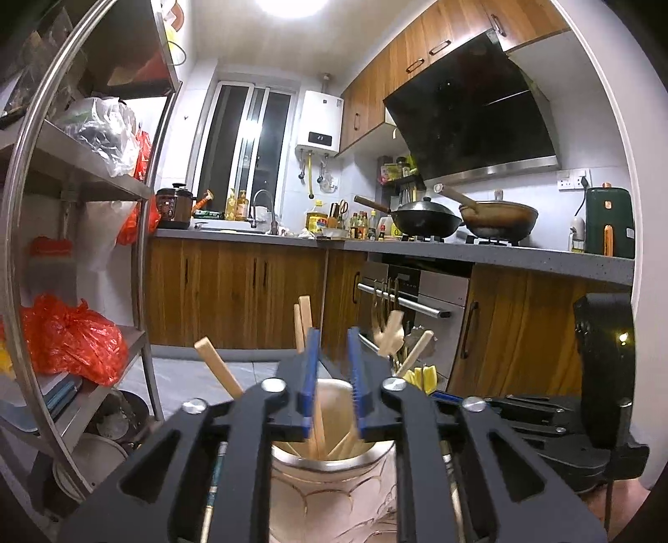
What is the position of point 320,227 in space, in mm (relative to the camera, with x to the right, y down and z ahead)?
(-79, -348, 1912)

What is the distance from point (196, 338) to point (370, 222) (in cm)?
142.8

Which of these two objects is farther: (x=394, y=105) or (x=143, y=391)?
(x=394, y=105)

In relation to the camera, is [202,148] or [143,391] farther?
[202,148]

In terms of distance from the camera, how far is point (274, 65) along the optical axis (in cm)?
173.3

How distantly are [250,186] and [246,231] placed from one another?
47.7cm

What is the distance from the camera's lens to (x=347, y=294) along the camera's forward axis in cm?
128.6

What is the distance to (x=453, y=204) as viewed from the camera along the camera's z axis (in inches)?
51.01

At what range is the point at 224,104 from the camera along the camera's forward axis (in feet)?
5.87

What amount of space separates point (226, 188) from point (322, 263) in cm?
109.4

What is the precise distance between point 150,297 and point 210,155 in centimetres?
129.0

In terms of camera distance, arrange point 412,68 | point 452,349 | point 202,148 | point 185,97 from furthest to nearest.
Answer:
point 202,148 > point 185,97 > point 412,68 > point 452,349

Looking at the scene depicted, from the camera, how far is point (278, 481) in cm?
9.5

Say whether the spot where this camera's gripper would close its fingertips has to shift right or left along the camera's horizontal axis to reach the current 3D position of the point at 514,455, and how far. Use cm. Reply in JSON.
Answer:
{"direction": "right", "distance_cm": 5.0}

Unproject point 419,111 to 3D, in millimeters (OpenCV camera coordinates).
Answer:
(478, -875, 1123)

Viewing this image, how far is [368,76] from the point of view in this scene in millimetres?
1463

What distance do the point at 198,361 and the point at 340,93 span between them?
243.7 centimetres

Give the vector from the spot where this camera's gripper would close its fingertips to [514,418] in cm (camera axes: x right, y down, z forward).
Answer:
(14.0, 7.5, 0.4)

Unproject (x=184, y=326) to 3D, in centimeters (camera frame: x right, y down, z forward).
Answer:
(-86.0, 30.6, 131.5)

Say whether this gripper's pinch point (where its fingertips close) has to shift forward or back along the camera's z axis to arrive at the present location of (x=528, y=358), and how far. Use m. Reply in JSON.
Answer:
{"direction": "forward", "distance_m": 0.272}

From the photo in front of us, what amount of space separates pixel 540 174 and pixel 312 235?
1.30 meters

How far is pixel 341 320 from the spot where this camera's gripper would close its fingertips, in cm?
122.5

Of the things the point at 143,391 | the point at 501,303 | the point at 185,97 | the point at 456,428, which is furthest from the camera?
the point at 185,97

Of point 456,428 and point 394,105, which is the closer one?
point 456,428

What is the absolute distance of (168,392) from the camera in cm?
98.5

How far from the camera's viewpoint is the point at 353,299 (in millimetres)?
1208

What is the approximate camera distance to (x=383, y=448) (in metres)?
0.10
